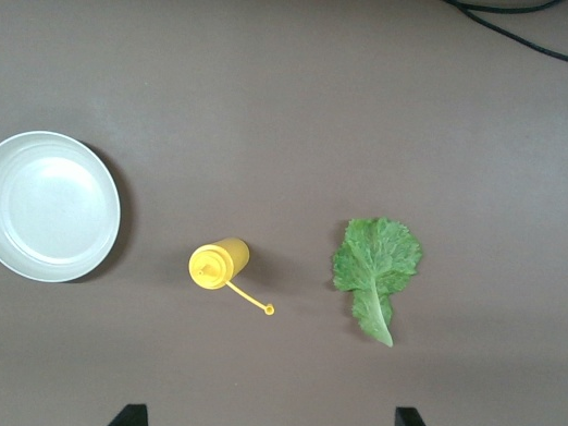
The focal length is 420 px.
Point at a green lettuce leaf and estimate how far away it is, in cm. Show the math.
Location: (377, 263)
Opposite edges: (357, 319), (389, 220)
Size in pixels = sqrt((389 - 357)**2 + (319 - 220)**2) = 104 px
Real size ~ 14.2 cm
Distance = focal length * real size / size in pixels = 420 * 14.2 / 104 = 57.3 cm
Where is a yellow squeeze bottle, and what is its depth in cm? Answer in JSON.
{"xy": [219, 265], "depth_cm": 43.6}
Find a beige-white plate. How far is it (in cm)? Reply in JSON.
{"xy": [46, 206], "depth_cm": 57.3}
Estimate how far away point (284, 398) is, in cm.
61.5
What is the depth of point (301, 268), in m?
0.589
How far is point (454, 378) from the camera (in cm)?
60.8
